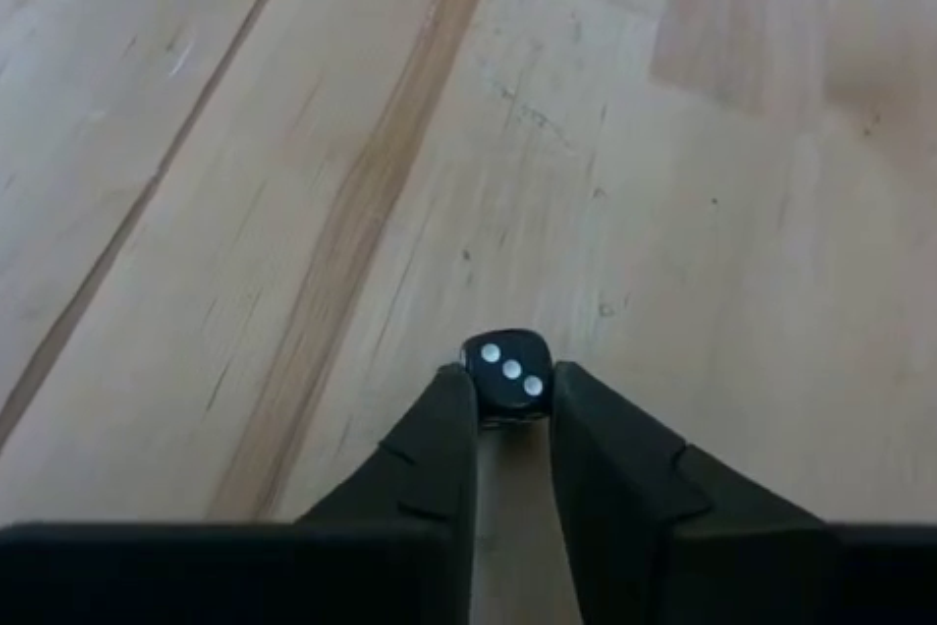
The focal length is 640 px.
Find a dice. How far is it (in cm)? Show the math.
Pixel: (505, 358)
Opposite edges: (502, 330), (515, 423)
Size in the image = √((515 - 502)² + (423 - 330)²) = 94 px
True size ≈ 1.5 cm
Distance = focal length · true size / size in the image = 640 · 1.5 / 94 = 10.2 cm
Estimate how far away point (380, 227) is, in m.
0.123
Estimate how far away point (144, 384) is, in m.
0.105
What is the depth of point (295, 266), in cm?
11.7
